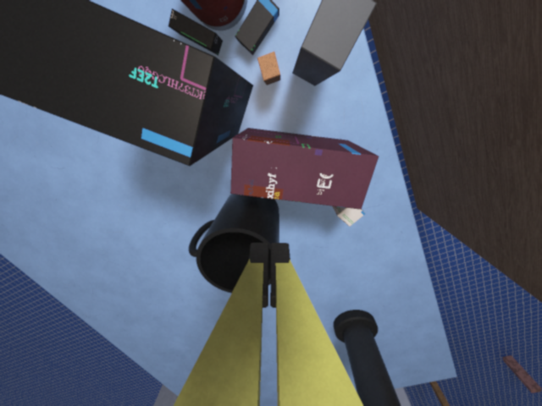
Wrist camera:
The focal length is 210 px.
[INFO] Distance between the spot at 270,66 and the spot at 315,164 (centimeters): 12
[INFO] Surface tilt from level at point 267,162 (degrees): 0
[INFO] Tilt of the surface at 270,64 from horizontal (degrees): 0
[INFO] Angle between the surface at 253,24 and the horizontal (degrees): 0
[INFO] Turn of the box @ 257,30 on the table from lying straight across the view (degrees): 50
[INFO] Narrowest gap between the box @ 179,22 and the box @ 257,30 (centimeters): 2
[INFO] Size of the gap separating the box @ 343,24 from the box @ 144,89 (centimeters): 5
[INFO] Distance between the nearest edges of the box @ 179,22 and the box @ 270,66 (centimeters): 5
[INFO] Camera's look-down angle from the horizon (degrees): 65
